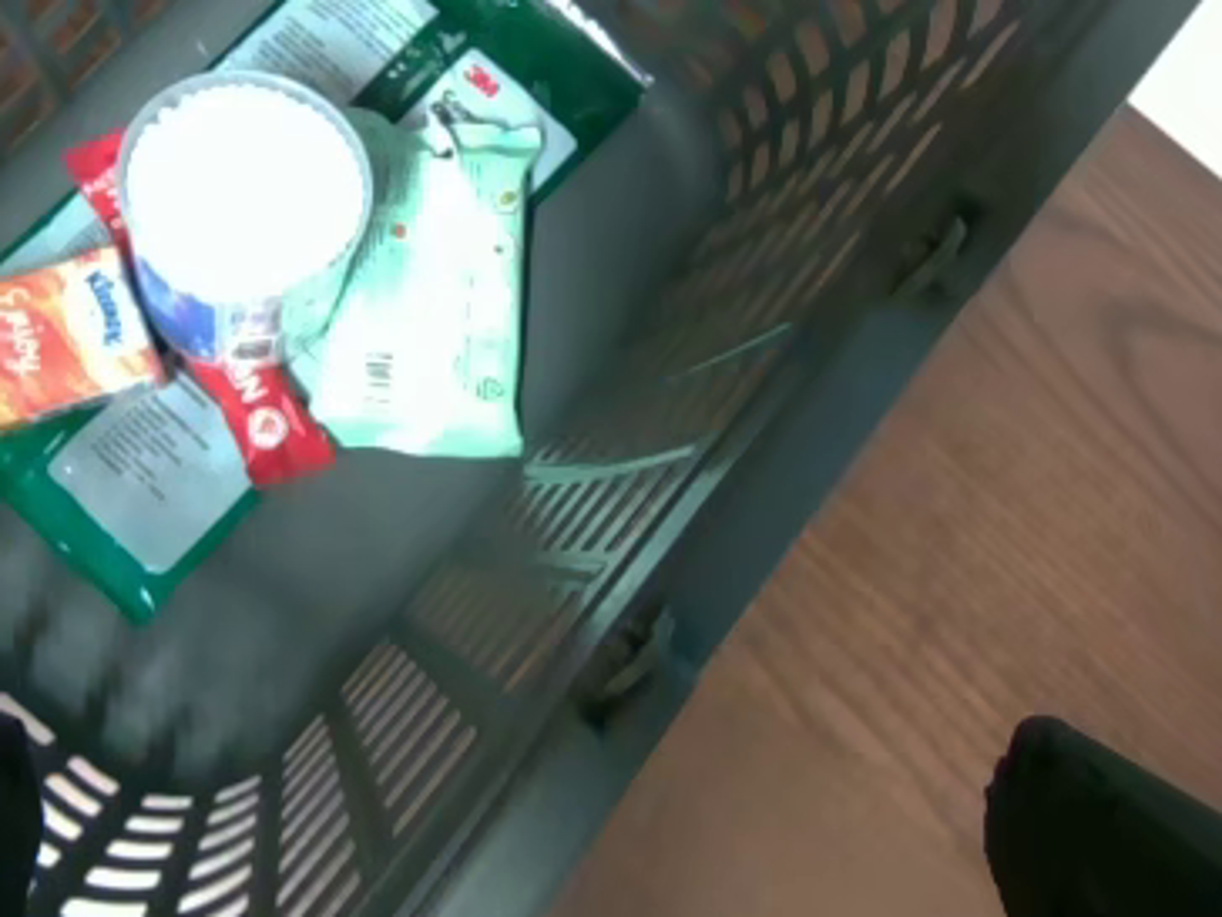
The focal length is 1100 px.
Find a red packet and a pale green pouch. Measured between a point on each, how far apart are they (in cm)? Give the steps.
Red packet: pixel (283, 441), depth ≈ 41.2 cm
Pale green pouch: pixel (411, 367), depth ≈ 42.2 cm
Difference in the image plane ≈ 5.5 cm
Depth difference = 42.2 - 41.2 = 1.0 cm
Straight-line distance = √(difference in the image plane² + depth difference²) = √(5.5² + 1.0²) = 5.6 cm
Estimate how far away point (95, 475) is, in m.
0.411
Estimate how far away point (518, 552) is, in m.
0.324
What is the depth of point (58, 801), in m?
0.348
